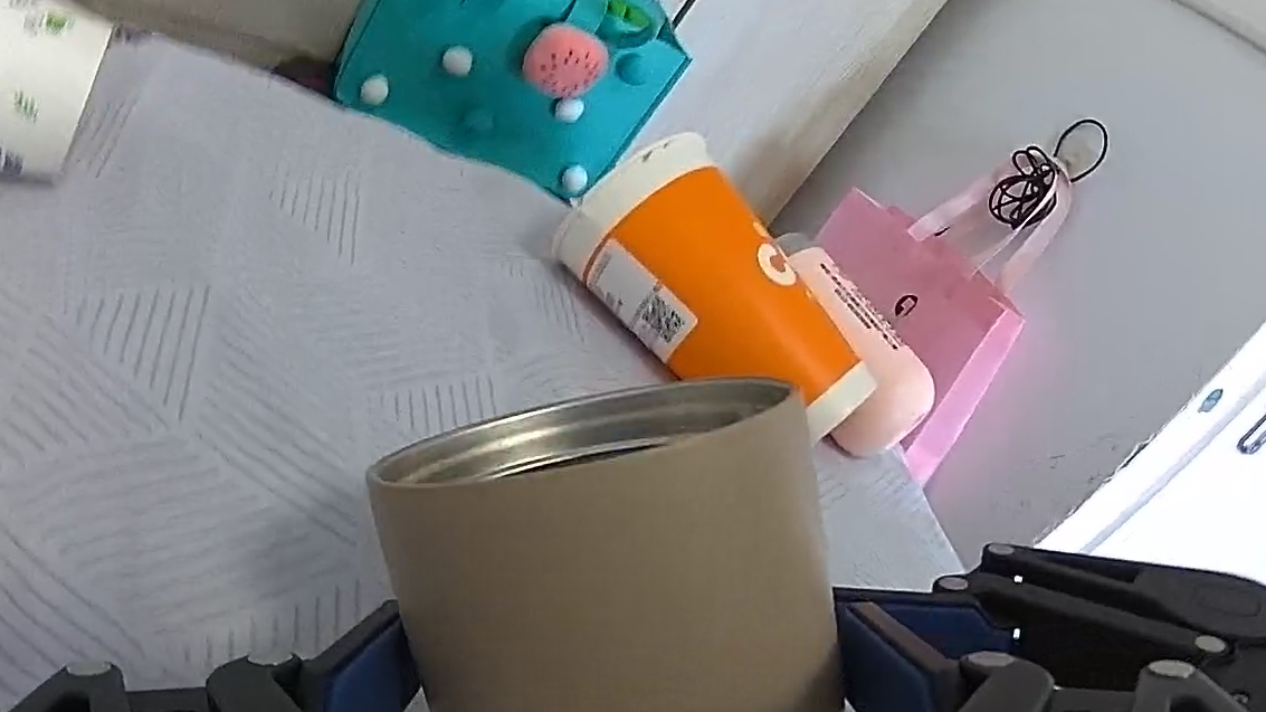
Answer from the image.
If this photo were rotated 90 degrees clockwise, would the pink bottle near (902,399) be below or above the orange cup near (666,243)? below
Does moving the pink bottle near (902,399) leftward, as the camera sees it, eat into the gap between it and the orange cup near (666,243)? yes
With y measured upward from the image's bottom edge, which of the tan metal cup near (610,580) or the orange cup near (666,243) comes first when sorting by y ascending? the tan metal cup
